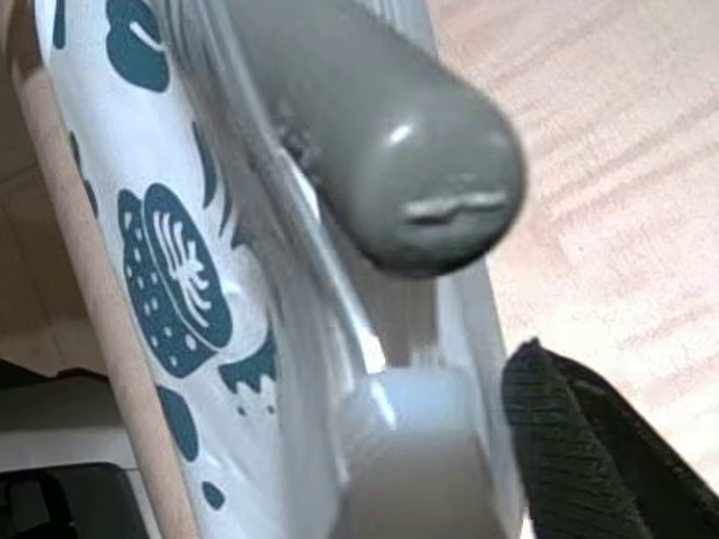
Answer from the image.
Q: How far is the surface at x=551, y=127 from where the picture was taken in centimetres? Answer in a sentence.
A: The estimated depth of the surface at x=551, y=127 from the camera is 31.3 cm.
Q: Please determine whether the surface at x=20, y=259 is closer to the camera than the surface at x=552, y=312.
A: No.
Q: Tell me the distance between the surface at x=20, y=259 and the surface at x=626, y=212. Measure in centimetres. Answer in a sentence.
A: The segment joining the surface at x=20, y=259 and the surface at x=626, y=212 has a length of 101.2 cm.
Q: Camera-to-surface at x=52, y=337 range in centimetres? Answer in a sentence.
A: In camera coordinates, the surface at x=52, y=337 has a depth of 115.0 cm.
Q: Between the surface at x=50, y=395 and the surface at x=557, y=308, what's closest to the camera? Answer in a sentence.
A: For the surface at x=50, y=395 versus the surface at x=557, y=308, closer to the camera is the surface at x=557, y=308.
